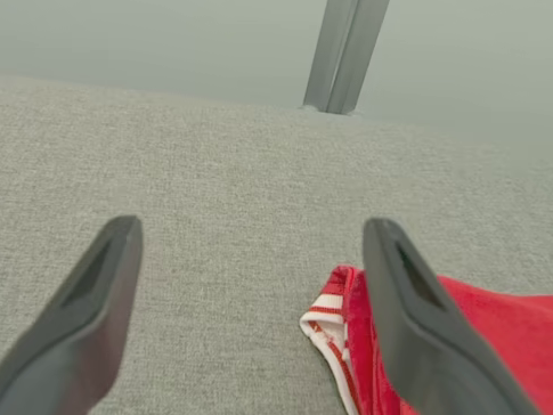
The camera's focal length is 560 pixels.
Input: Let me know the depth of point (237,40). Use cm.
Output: The camera is separated from point (237,40) by 70.8 cm.
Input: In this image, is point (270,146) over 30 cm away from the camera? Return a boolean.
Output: true
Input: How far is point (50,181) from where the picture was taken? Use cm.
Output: Point (50,181) sits 29.5 cm from the camera.
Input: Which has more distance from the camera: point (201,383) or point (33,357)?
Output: In this photo, of point (33,357) and point (201,383), the more distant one is point (201,383).
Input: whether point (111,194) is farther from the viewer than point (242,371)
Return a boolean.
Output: true
